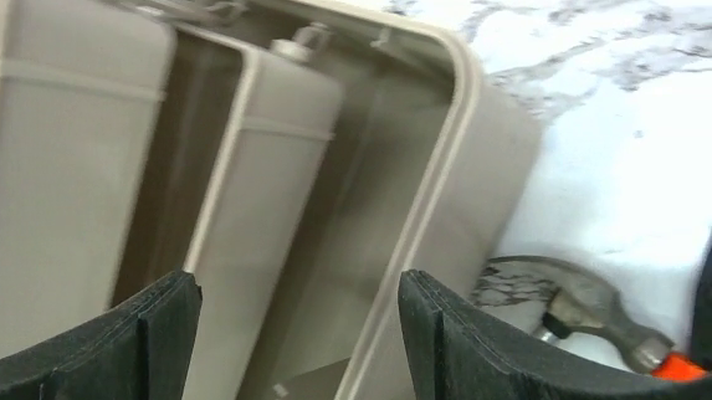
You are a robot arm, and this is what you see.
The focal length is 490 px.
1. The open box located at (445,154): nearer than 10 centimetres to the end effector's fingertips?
Yes.
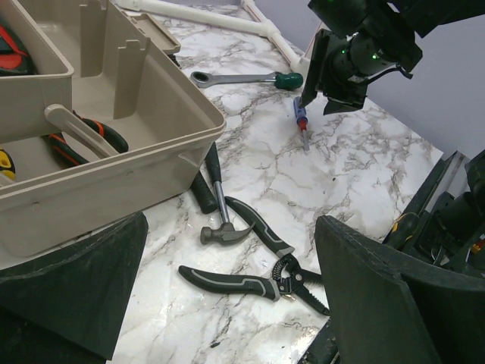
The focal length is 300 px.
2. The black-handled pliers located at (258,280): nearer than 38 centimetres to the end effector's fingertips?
Yes.
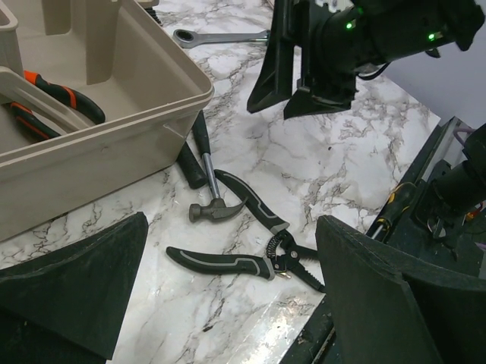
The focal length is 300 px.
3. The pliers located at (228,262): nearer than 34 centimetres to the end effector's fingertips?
Yes.
